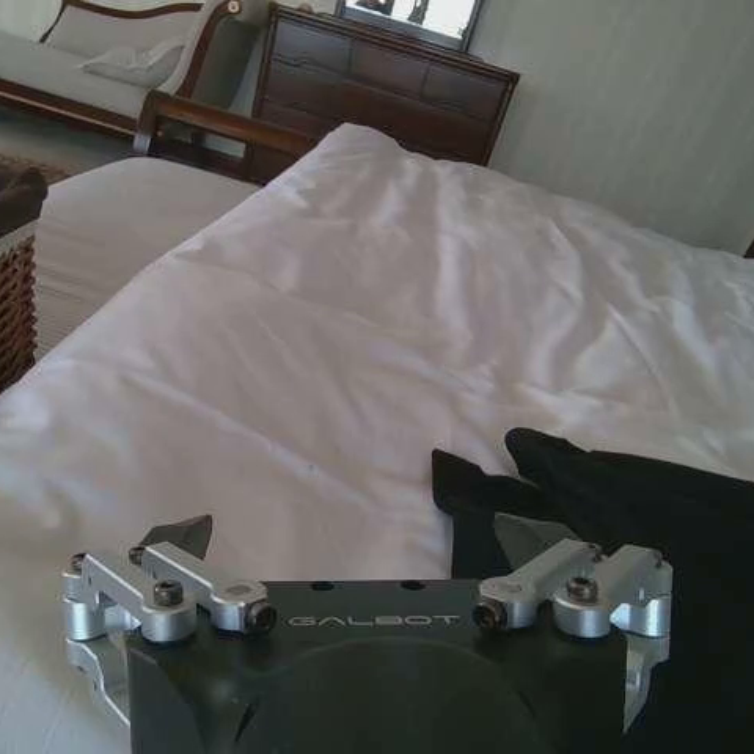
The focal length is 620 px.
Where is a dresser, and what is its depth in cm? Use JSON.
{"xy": [335, 71], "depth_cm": 281.3}
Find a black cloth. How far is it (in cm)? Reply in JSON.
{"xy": [739, 541], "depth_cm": 35.3}
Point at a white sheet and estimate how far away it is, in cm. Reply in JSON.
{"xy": [393, 305], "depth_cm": 59.1}
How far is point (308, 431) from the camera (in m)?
0.355
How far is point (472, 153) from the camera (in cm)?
290.1
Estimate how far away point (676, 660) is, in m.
0.273
